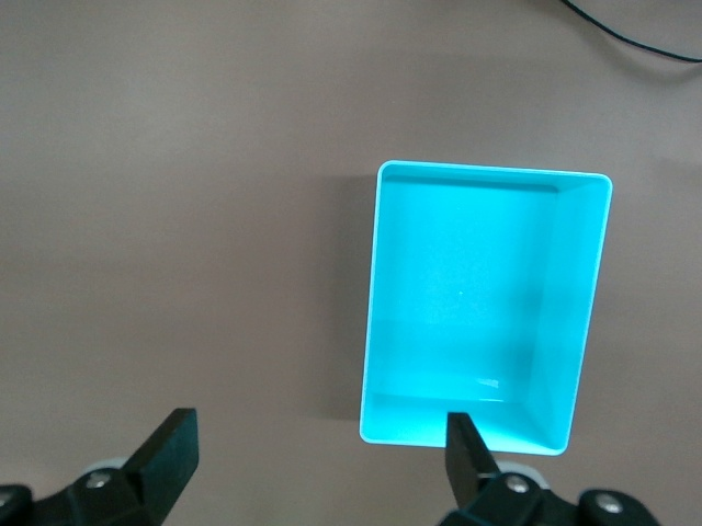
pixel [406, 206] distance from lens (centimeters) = 53.9
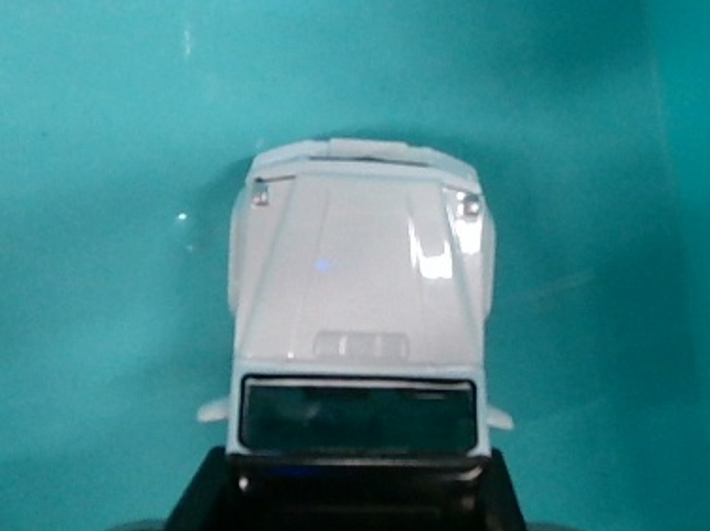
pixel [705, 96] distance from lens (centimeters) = 14.3
